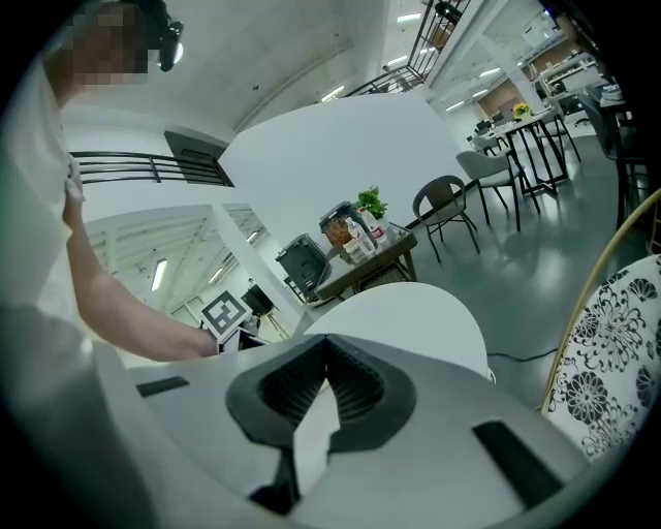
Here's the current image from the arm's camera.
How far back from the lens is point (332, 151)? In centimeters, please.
Point (332, 151) sits about 252.5 cm away.

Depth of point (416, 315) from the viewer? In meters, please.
Looks like 0.291 m.

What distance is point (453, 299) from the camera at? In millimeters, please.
Its depth is about 251 mm.

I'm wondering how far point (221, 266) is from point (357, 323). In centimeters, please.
Around 670.7 cm.

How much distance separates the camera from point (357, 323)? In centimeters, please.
It's 40.6 cm away.

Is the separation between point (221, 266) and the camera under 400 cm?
nope

